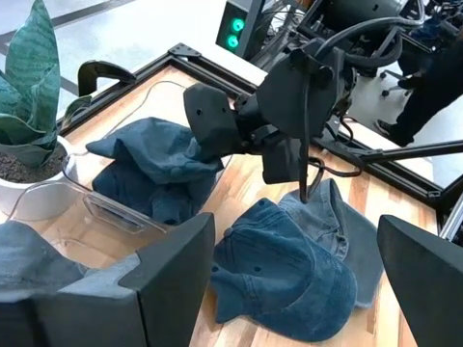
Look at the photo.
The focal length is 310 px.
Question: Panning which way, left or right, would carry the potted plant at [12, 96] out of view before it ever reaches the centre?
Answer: right

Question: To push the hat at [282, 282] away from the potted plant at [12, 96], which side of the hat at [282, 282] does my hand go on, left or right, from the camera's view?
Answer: left

